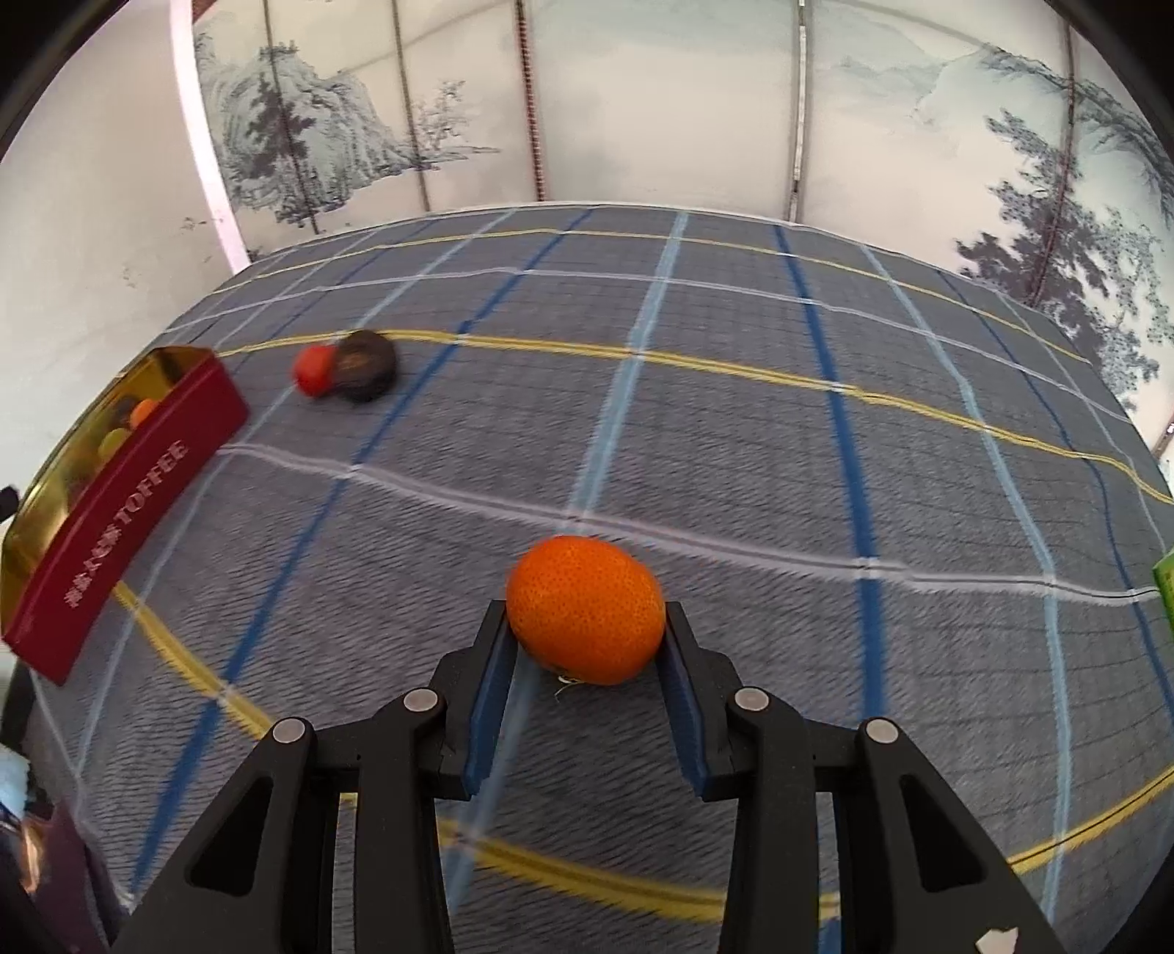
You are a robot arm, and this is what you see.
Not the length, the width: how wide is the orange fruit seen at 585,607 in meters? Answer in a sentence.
From the image, the width of the orange fruit seen at 585,607 is estimated at 0.038 m.

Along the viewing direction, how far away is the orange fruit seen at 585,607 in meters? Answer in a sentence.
The orange fruit seen at 585,607 sits 0.095 m from the camera.

